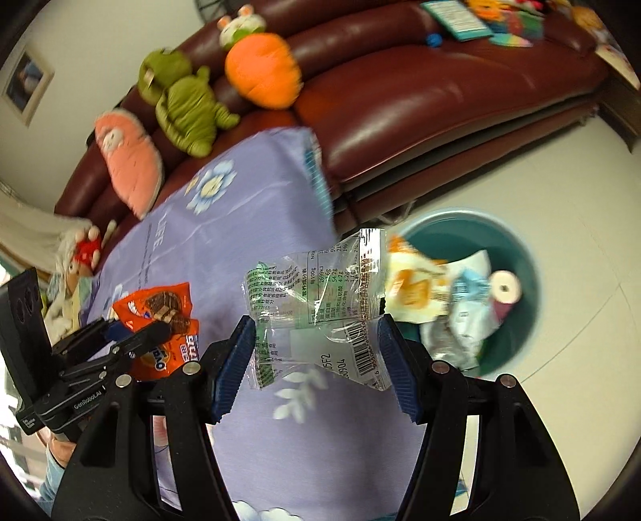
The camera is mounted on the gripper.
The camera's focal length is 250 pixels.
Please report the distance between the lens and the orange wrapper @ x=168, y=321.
approx. 16.6 cm

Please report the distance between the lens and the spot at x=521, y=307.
approx. 24.0 cm

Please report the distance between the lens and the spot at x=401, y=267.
approx. 28.0 cm

